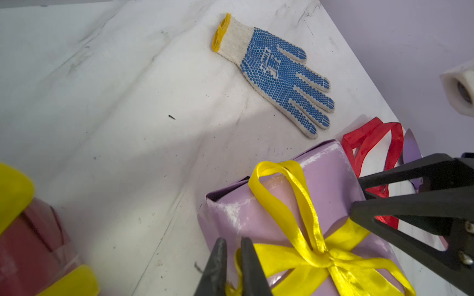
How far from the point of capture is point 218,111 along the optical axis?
0.225m

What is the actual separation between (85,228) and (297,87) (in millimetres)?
298

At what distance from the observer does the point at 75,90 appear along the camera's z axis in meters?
0.168

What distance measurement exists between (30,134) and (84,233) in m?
0.086

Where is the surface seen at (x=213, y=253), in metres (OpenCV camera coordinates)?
(-0.011, 0.044, 0.083)

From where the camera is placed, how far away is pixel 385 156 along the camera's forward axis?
0.345 m

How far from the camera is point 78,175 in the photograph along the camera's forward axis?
0.152 meters

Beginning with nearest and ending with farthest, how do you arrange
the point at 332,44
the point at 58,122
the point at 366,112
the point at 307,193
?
the point at 307,193
the point at 58,122
the point at 366,112
the point at 332,44

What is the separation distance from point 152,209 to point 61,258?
0.071 m

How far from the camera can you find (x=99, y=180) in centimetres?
15.7

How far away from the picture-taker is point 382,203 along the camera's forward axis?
0.465 feet

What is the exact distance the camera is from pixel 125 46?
0.200 metres

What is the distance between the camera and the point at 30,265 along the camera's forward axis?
83 mm

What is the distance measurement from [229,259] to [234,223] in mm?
19

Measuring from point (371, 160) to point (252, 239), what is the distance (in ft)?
1.022

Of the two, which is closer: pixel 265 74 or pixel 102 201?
pixel 102 201

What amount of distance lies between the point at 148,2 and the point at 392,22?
0.496m

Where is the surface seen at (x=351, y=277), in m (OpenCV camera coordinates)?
(0.079, 0.084, 0.130)

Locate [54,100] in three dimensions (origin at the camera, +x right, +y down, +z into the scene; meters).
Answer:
(-0.159, -0.039, 0.160)

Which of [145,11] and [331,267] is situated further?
[145,11]

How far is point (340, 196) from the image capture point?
0.158 meters

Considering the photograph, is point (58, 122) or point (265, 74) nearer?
point (58, 122)

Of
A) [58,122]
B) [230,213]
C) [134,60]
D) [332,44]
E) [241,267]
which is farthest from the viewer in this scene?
[332,44]
